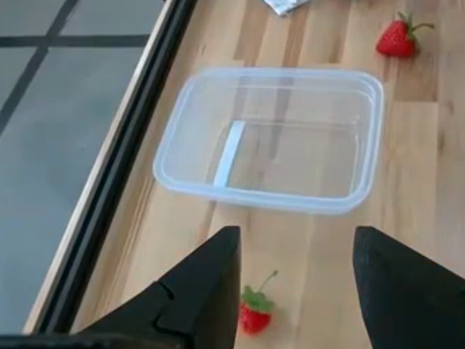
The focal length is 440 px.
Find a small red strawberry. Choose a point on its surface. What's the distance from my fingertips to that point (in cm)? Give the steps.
Where the fingertips would meet: at (306, 250), depth ~ 11.0 cm
Small red strawberry: at (399, 42), depth ~ 41.0 cm
Ahead = object depth - fingertip depth = 41.0 - 11.0 = 30.0 cm
Right of the fingertips ~ 11.6 cm
Down from the fingertips ~ -14.2 cm
Straight-line distance = sqrt(ahead**2 + right**2 + down**2) = sqrt(30.0**2 + 11.6**2 + (-14.2)**2) = 35.2 cm
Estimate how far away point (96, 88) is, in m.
1.79
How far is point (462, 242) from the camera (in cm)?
31.7
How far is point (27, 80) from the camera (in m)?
1.92
